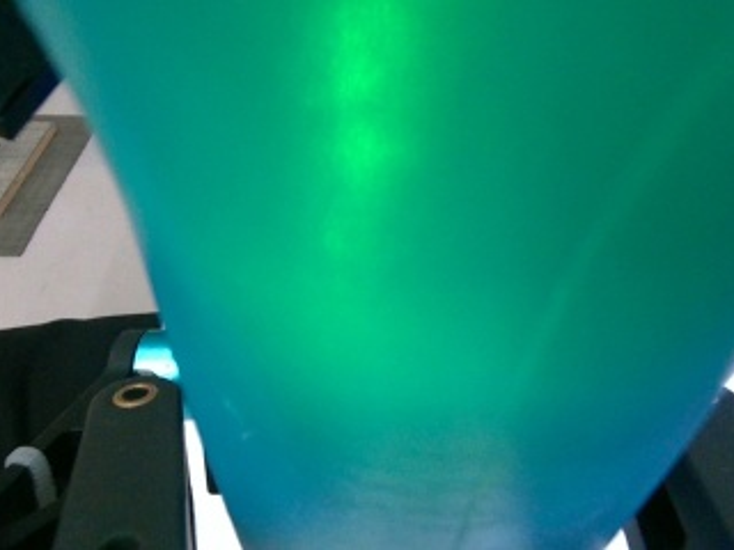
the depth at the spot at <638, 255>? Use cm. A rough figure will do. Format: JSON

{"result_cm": 4}

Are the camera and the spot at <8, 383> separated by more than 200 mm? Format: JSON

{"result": true}

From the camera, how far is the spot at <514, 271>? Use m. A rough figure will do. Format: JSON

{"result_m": 0.04}

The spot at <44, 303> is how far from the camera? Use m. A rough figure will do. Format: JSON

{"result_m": 0.98}

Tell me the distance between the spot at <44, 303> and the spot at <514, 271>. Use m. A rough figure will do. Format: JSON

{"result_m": 1.16}

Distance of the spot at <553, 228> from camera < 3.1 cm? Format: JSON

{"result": false}

